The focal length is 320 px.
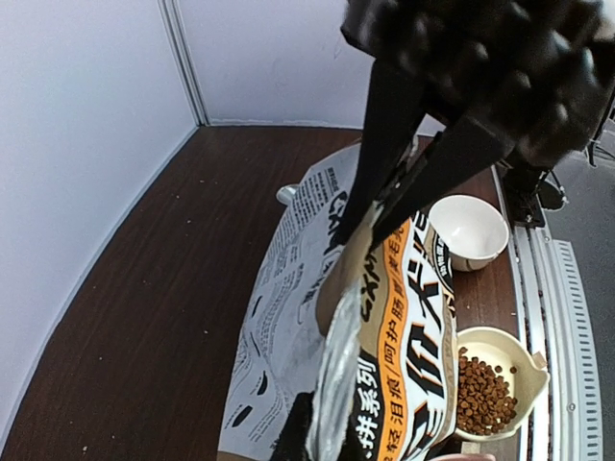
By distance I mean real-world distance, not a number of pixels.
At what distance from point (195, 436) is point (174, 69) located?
0.783 metres

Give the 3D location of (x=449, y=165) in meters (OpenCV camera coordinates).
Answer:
(0.046, -0.026, 0.104)

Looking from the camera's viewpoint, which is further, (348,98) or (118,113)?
(348,98)

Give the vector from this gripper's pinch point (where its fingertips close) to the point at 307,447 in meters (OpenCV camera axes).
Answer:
(-0.003, -0.003, -0.025)

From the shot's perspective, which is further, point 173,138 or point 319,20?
point 173,138

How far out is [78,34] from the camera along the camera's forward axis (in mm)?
397

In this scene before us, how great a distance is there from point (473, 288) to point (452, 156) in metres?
0.367

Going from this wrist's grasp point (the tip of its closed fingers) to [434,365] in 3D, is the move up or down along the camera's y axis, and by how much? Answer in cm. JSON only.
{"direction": "down", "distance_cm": 2.0}

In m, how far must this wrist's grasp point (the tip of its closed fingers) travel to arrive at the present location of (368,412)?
0.025

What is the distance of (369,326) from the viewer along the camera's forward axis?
0.138 metres

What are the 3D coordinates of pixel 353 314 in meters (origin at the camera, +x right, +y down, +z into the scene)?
(0.011, 0.021, 0.091)

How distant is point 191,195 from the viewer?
600mm

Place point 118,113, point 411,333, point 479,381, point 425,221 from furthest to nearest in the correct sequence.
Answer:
point 118,113 → point 479,381 → point 425,221 → point 411,333

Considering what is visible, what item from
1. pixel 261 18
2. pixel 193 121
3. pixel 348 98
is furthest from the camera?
pixel 193 121

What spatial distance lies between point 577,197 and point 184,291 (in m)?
0.740

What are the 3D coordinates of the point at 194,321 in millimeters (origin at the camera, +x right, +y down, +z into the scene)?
(-169, 113, 422)

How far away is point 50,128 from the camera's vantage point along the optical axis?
400mm

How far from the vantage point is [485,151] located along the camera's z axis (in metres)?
0.095

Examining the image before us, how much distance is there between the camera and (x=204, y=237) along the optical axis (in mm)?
523

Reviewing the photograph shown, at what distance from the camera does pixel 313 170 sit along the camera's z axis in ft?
0.846

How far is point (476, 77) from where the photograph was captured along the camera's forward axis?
0.081 metres

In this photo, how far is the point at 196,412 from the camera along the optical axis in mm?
337

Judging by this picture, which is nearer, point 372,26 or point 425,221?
point 372,26

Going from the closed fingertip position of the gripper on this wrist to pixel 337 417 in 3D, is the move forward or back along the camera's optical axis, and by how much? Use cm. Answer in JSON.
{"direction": "back", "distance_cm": 1.9}

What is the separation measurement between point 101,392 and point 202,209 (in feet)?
1.175

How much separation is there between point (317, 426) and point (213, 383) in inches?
13.48

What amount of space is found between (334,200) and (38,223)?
1.677ft
